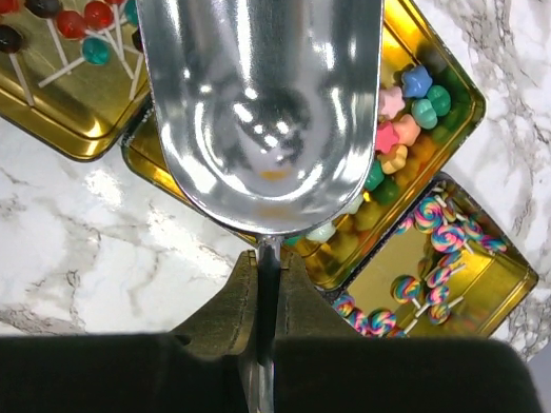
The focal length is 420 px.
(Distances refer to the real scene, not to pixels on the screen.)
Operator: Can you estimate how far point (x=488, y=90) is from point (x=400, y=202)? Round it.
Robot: They're about 0.13 metres apart.
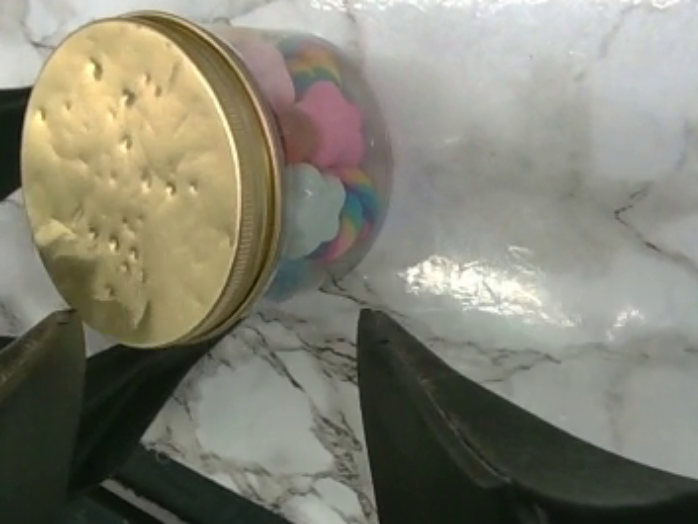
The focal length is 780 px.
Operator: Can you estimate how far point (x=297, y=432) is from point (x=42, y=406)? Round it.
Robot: They're about 0.15 metres apart.
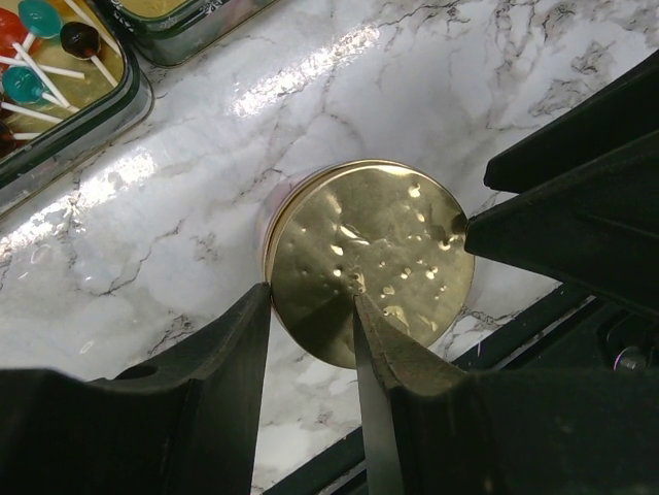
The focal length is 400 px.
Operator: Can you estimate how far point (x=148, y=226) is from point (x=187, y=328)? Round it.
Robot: They're about 0.06 metres apart.
